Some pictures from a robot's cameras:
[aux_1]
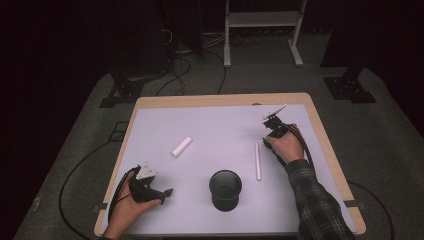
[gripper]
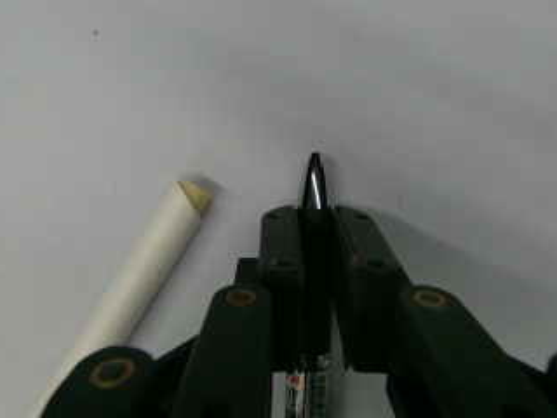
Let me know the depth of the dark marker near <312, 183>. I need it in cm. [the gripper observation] 10.3 cm
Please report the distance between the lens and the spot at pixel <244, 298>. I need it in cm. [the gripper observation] 7.2 cm
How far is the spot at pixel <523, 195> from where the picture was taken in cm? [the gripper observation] 11.0 cm
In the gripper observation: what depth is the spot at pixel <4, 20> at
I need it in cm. 12.4 cm
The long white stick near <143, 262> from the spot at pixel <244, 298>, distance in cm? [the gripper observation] 4.7 cm
